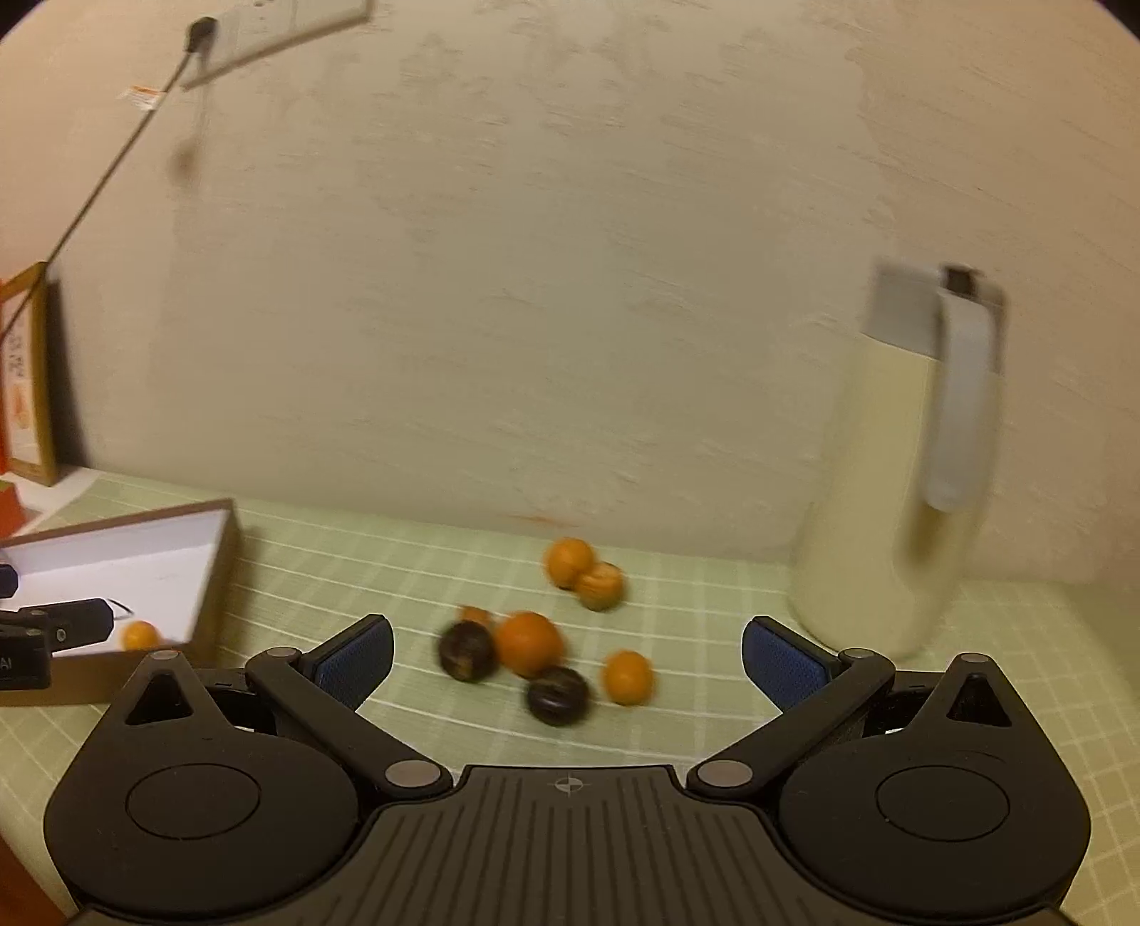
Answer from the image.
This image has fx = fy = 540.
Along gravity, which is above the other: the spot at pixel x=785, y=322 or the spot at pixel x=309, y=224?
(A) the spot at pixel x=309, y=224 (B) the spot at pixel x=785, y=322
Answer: (A)
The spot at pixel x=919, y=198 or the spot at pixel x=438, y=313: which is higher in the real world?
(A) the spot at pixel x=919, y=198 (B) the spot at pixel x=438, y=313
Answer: (A)
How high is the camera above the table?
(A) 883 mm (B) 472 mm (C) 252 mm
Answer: (C)
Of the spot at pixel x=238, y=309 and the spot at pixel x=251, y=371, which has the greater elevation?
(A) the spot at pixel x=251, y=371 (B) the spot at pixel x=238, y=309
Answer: (B)
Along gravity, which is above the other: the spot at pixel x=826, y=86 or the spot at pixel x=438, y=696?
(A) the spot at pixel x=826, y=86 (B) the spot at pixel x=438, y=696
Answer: (A)
